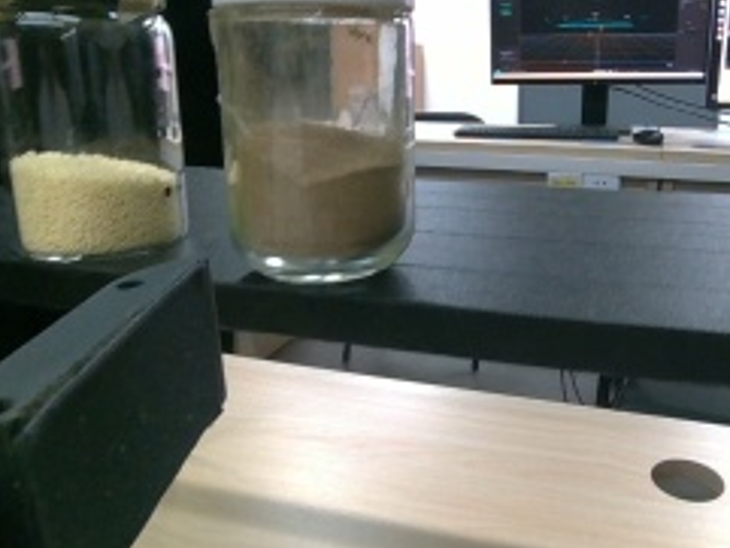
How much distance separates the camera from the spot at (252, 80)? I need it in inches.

7.3 in

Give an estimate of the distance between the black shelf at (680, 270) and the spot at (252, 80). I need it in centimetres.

14.5 cm

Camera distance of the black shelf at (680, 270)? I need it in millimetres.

203 mm

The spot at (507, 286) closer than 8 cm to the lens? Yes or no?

No

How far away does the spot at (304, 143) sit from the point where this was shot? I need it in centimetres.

18.6 cm

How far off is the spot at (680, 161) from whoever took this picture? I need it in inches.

53.4 in

